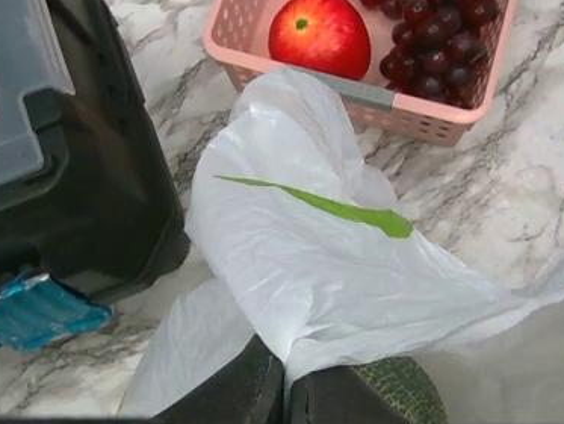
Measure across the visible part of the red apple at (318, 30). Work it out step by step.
Physical size ≈ 7.3 cm
Opposite edges: (273, 19), (369, 43)
Size in pixels = √((369 - 273)² + (43 - 19)²) = 99 px
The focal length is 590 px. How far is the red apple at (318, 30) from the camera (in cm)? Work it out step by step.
Depth = focal length · physical size / size in pixels = 590 · 7.3 / 99 = 43.5 cm
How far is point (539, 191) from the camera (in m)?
0.47
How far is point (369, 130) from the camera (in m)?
0.49
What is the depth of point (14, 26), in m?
0.29
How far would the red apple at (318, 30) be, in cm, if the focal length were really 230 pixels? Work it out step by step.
Depth = focal length · physical size / size in pixels = 230 · 7.3 / 99 = 17.0 cm
